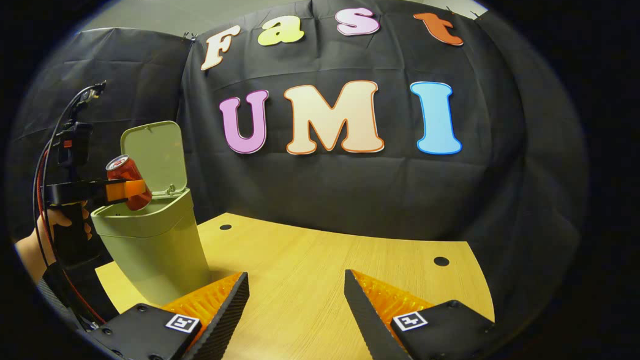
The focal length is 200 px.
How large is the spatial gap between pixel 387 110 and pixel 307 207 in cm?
52.4

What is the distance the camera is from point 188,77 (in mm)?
871

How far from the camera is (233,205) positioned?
96.1 cm

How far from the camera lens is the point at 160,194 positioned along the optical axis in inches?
14.86

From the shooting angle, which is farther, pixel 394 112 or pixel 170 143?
pixel 394 112

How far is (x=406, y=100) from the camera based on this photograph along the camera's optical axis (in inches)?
23.65

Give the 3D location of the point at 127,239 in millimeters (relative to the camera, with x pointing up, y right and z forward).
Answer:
(-107, -333, 214)

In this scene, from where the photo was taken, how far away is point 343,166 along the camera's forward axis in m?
0.726

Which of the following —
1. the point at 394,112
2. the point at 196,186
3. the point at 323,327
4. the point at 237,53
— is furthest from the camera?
the point at 196,186

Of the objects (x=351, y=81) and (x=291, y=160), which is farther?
(x=291, y=160)

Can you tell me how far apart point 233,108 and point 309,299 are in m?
0.890

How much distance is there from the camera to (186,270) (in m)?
0.320

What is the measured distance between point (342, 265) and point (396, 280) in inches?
7.04

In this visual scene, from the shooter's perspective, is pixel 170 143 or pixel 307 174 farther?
pixel 307 174

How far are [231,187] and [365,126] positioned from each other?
0.697 meters

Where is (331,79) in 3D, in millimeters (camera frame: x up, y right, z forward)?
(422, 54, 661)

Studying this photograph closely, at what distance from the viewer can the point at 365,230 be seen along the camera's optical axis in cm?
76.3

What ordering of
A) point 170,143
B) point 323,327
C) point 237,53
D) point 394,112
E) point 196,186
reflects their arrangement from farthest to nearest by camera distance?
point 196,186, point 237,53, point 394,112, point 170,143, point 323,327

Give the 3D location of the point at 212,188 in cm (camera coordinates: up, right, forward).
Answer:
(-4.2, -57.9, 98.7)

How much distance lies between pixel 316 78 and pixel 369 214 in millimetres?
615

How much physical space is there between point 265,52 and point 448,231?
1.128 metres

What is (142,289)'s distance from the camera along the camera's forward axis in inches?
10.01

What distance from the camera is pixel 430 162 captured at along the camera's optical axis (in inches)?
24.53
